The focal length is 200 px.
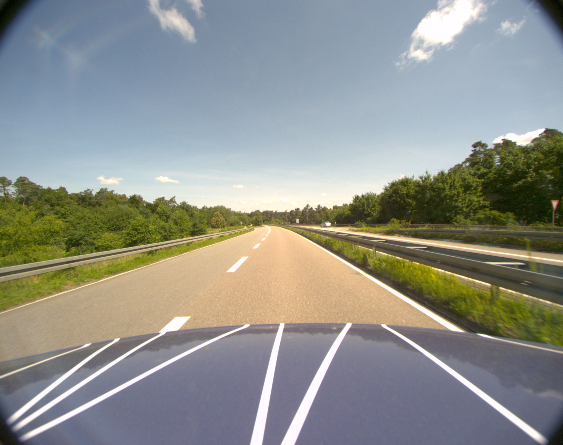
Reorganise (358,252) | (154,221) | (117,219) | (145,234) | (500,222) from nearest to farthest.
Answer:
(358,252) < (500,222) < (145,234) < (154,221) < (117,219)

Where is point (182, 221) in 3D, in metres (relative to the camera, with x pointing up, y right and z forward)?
(0.66, -23.21, 46.08)

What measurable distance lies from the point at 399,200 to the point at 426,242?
23223mm

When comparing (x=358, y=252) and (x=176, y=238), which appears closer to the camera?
(x=358, y=252)

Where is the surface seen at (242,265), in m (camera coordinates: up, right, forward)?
(-1.64, -1.62, 8.02)

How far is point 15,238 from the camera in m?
22.1

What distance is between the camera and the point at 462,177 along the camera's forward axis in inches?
1002

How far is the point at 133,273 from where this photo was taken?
24.4 ft

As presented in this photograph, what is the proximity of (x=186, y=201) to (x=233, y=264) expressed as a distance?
53.6 meters

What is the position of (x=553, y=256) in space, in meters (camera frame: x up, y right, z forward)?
(-1.12, 9.73, 7.10)

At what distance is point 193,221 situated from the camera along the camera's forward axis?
172 feet

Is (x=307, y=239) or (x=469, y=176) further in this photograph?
(x=469, y=176)

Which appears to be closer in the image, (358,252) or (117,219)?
(358,252)

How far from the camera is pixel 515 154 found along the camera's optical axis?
24.5m

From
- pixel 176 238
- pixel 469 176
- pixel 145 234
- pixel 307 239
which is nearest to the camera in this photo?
pixel 307 239

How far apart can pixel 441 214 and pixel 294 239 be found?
21039 millimetres

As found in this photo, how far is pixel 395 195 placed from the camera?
108 feet

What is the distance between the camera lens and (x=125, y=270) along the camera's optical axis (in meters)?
7.27

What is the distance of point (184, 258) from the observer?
1039cm

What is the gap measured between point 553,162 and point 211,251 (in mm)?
36491

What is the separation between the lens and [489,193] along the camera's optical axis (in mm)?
26592

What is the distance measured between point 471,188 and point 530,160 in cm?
639

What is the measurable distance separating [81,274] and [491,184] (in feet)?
134
